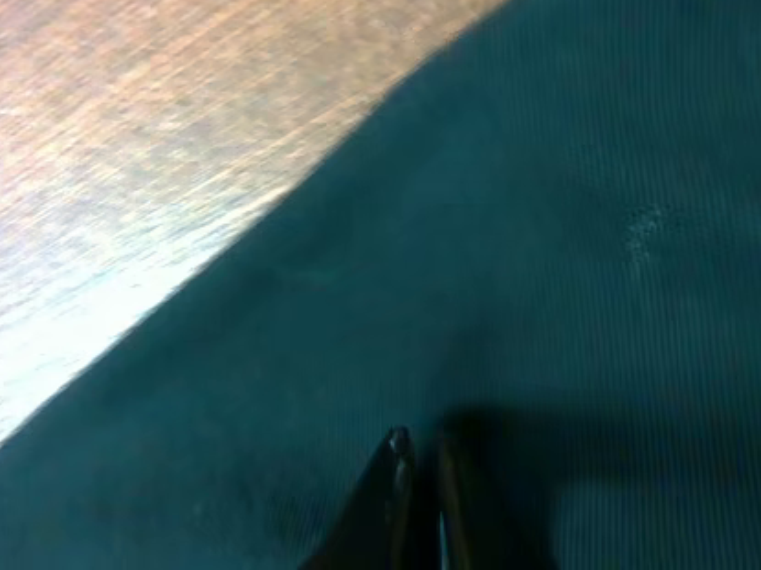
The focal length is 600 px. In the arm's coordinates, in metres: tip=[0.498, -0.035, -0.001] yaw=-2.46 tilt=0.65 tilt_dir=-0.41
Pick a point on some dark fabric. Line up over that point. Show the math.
Dark fabric: at (653, 246)
Spot straight below the gripper: (455, 445)
Gap right in the image ≈ 0.034 m
Gap up in the image ≈ 0.034 m
Image right, in the arm's axes = (cos(yaw), sin(yaw)) = (cos(-2.46), sin(-2.46)) = (-0.777, -0.630)
Image up, in the arm's axes = (-sin(yaw), cos(yaw)) = (0.630, -0.777)
Move = gap right × image right + gap up × image up = 0.034 × (-0.777, -0.630) + 0.034 × (0.630, -0.777) = (-0.005, -0.048) m
New position = tip + move = (0.498, -0.035) + (-0.005, -0.048) = (0.493, -0.083) m
Length of the move = √((-0.005)² + (-0.048)²) = 0.048 m
Lined up before moving (within 0.02 m)? 0.048 ≥ 0.02, so no
